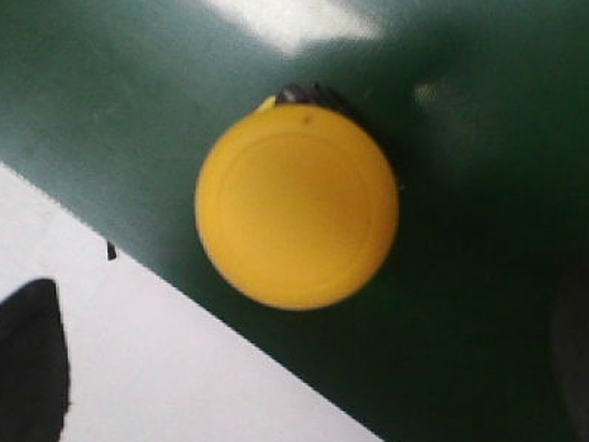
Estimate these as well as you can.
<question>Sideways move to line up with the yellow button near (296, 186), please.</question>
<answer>Left: 0.4 centimetres.</answer>
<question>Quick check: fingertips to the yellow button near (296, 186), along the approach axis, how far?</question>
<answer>0.7 centimetres.</answer>
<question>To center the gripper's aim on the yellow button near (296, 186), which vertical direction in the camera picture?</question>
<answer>Up.</answer>
